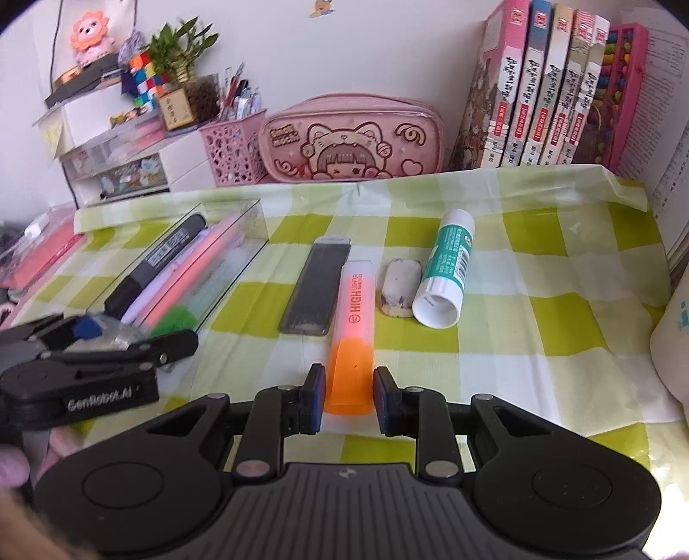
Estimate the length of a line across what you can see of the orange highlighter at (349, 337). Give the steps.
Real size ≈ 2.3 cm
Opposite edges: (332, 337), (374, 339)
Size in pixels = √((374 − 332)² + (339 − 337)²) = 42 px
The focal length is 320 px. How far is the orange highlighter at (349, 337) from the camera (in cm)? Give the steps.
Depth = focal length × real size / size in pixels = 320 × 2.3 / 42 = 17.5 cm
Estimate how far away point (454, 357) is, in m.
0.178
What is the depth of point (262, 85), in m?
0.386
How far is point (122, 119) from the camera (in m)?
0.320
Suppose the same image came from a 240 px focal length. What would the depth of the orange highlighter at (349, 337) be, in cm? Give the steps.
Depth = focal length × real size / size in pixels = 240 × 2.3 / 42 = 13.1 cm
